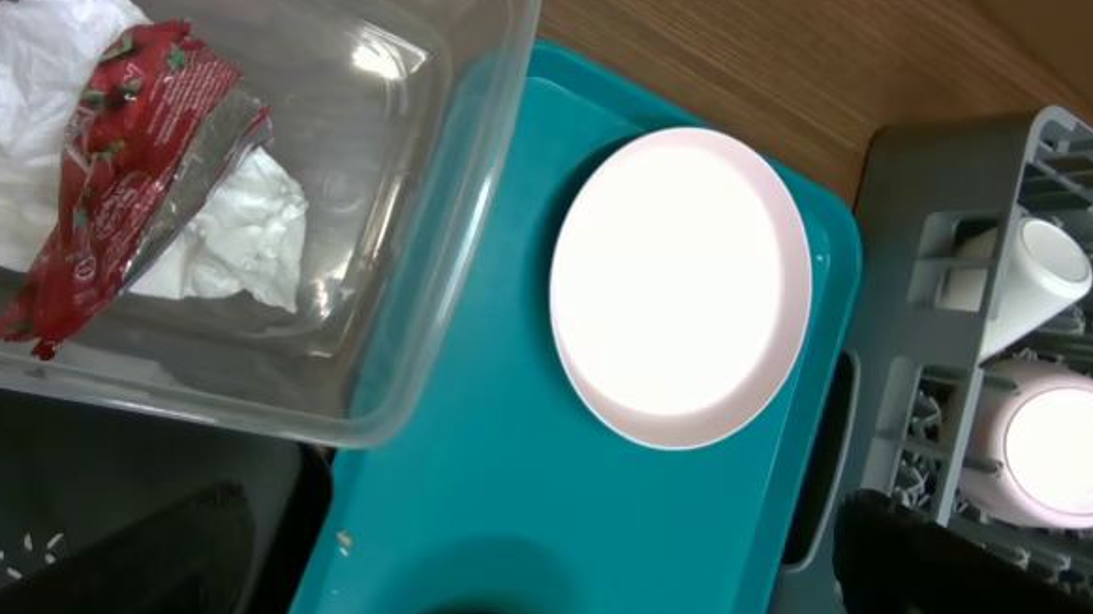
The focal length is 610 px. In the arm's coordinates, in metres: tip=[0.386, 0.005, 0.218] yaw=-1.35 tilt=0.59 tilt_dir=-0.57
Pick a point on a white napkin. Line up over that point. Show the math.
White napkin: at (21, 51)
Where the gripper would land: (387, 374)
Error right in the picture ≈ -0.117 m
Error up in the picture ≈ 0.113 m
Picture right, in the arm's axes = (cos(yaw), sin(yaw)) = (cos(-1.35), sin(-1.35)) = (0.219, -0.976)
Picture up, in the arm's axes = (-sin(yaw), cos(yaw)) = (0.976, 0.219)
Move = error right × picture right + error up × picture up = -0.117 × (0.219, -0.976) + 0.113 × (0.976, 0.219) = (0.085, 0.139) m
Goal = tip + move = (0.386, 0.005) + (0.085, 0.139) = (0.471, 0.144) m
Distance to move = √(0.085² + 0.139²) = 0.163 m
Already lined up (within 0.02 m)? 0.163 ≥ 0.02, so no
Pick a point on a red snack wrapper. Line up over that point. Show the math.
Red snack wrapper: at (166, 124)
Where the gripper would land: (387, 374)
Error right in the picture ≈ -0.070 m
Error up in the picture ≈ 0.086 m
Picture right, in the arm's axes = (cos(yaw), sin(yaw)) = (cos(-1.35), sin(-1.35)) = (0.219, -0.976)
Picture up, in the arm's axes = (-sin(yaw), cos(yaw)) = (0.976, 0.219)
Move = error right × picture right + error up × picture up = -0.070 × (0.219, -0.976) + 0.086 × (0.976, 0.219) = (0.069, 0.087) m
Goal = tip + move = (0.386, 0.005) + (0.069, 0.087) = (0.455, 0.092) m
Distance to move = √(0.069² + 0.087²) = 0.111 m
Already lined up (within 0.02 m)? 0.111 ≥ 0.02, so no
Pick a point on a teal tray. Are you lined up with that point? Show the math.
Teal tray: at (517, 517)
Where the gripper would land: (387, 374)
Error right in the picture ≈ 0.089 m
Error up in the picture ≈ -0.104 m
Picture right, in the arm's axes = (cos(yaw), sin(yaw)) = (cos(-1.35), sin(-1.35)) = (0.219, -0.976)
Picture up, in the arm's axes = (-sin(yaw), cos(yaw)) = (0.976, 0.219)
Move = error right × picture right + error up × picture up = 0.089 × (0.219, -0.976) + (-0.104) × (0.976, 0.219) = (-0.082, -0.110) m
Goal = tip + move = (0.386, 0.005) + (-0.082, -0.110) = (0.304, -0.105) m
Distance to move = √((-0.082)² + (-0.110)²) = 0.137 m
Lined up (within 0.02 m)? 0.137 ≥ 0.02, so no
